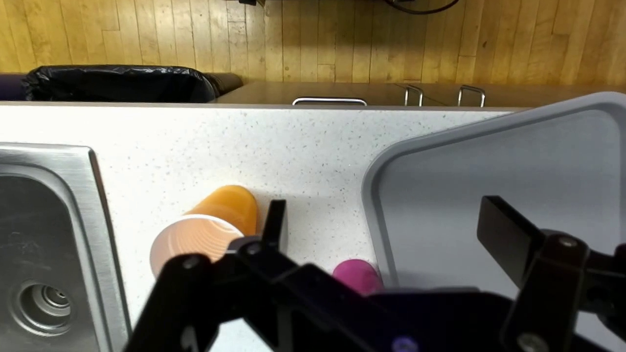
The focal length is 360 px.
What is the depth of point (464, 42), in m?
1.172
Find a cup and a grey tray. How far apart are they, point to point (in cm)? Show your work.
Cup: at (220, 220), depth ≈ 29.2 cm
Grey tray: at (538, 157), depth ≈ 39.2 cm
Gap across the image ≈ 32.7 cm
Depth gap = 39.2 - 29.2 = 10.0 cm
Straight-line distance = √(gap across the image² + depth gap²) = √(32.7² + 10.0²) = 34.2 cm
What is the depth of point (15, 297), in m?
0.612
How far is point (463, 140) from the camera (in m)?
0.384
